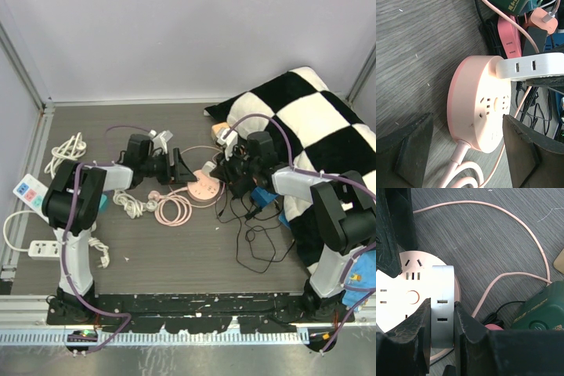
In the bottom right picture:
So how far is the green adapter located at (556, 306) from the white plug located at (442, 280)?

9.2cm

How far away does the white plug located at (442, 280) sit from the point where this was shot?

11.7cm

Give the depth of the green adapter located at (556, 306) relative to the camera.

14.3cm

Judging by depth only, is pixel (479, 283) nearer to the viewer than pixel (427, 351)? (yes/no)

No

